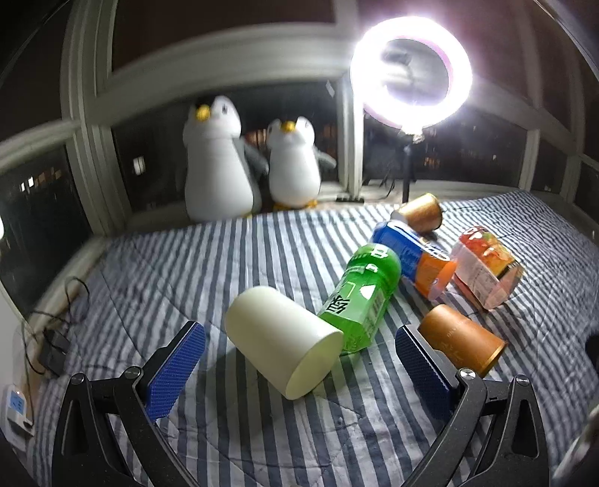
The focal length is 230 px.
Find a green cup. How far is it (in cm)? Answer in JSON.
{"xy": [359, 296], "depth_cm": 22.6}
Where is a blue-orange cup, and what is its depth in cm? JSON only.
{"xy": [412, 259], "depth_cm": 27.5}
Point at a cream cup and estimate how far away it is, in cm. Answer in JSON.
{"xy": [285, 345], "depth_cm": 17.1}
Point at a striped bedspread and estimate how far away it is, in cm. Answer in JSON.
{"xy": [187, 270], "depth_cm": 36.2}
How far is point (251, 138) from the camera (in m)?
0.527
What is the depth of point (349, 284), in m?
0.242
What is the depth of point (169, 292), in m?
0.320
